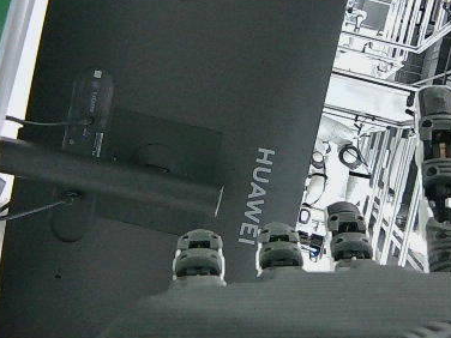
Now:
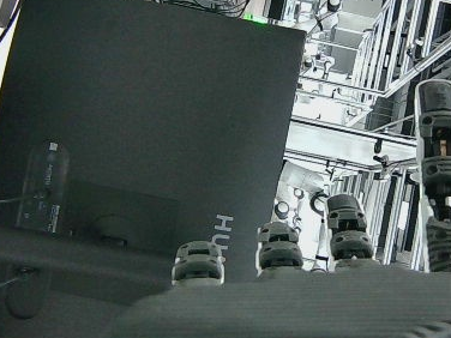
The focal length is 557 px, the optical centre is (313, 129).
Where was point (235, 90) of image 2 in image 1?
[279, 22]
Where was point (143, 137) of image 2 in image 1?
[186, 67]
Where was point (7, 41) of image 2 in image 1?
out of view
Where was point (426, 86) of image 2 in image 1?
moved
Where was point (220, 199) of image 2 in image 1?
[261, 133]
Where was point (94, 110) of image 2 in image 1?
[137, 39]
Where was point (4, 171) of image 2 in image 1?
[49, 98]
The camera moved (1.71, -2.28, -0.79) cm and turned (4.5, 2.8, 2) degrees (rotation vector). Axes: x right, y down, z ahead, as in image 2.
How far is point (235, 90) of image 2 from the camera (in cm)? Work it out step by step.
Same point in image 1: (279, 22)
Lens distortion: small
With the camera's turn undone = (279, 22) rotated by (-4.5, -2.8, -2) degrees = (249, 68)
Disparity in y = 68 − 90 = -22 px
Pixels from centre = 68 − 129 = -61 px
Depth = (focal length × move down − pixels from centre × move ahead) ÷ disparity = (557 × (-2.28) − (-61) × (-0.79)) ÷ (-22) = (-1269.96 − 48.19) ÷ (-22) = -1318.15 ÷ (-22) = 59.9 cm
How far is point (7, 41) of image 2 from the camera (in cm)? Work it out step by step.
Same point in image 1: out of view, so can't triangulate
Depth by eye ≈ 66.5 cm
